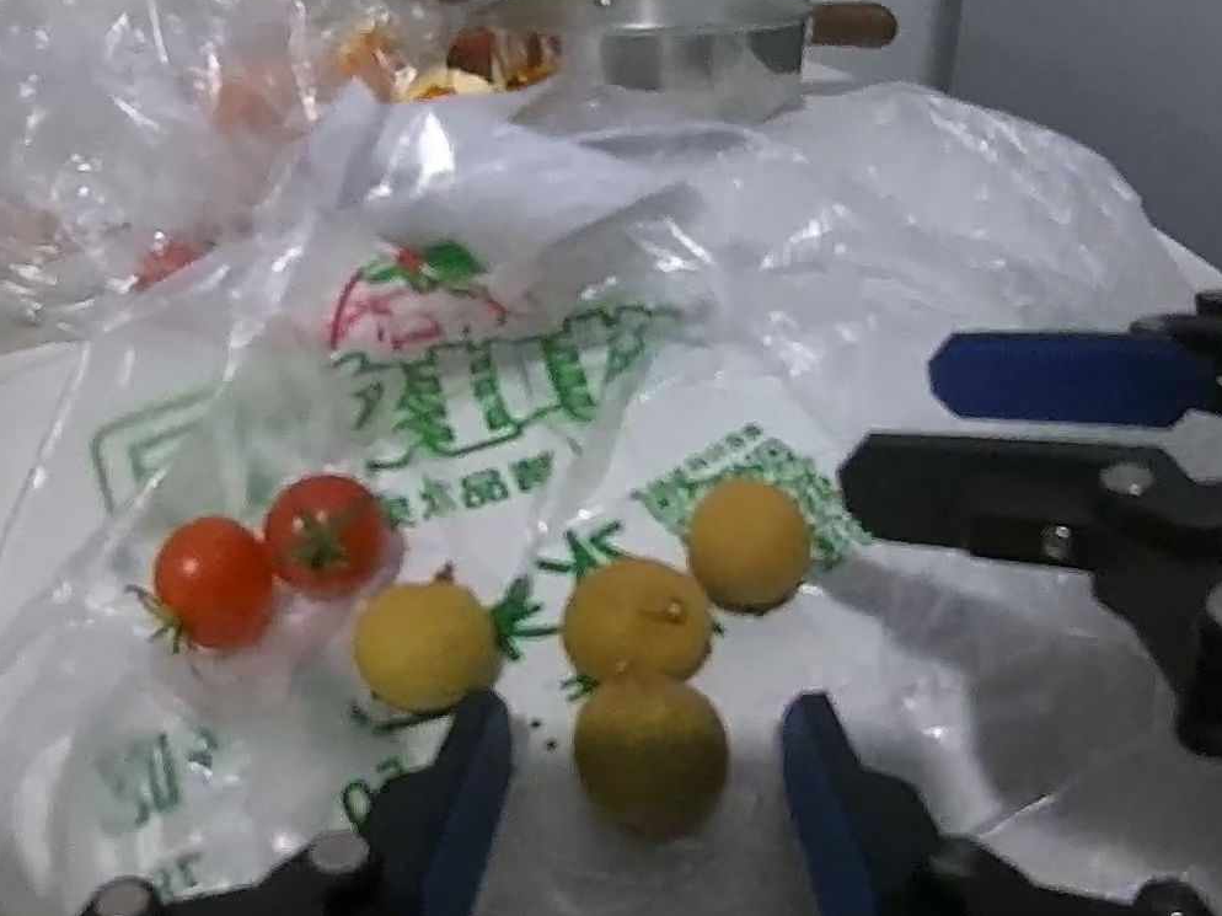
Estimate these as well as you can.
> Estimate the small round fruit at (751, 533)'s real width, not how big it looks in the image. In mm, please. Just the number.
24
